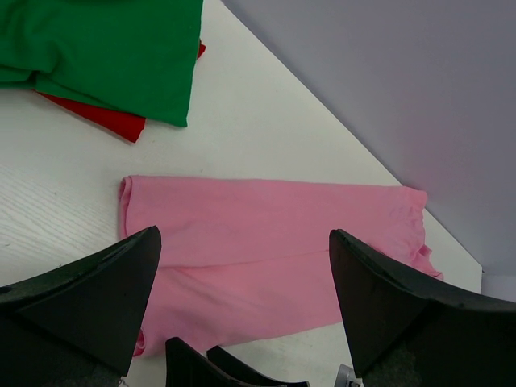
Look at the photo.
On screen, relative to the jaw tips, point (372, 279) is lower.
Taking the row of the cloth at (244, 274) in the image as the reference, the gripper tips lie above it.
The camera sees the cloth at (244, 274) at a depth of 422 mm.
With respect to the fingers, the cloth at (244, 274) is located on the left.
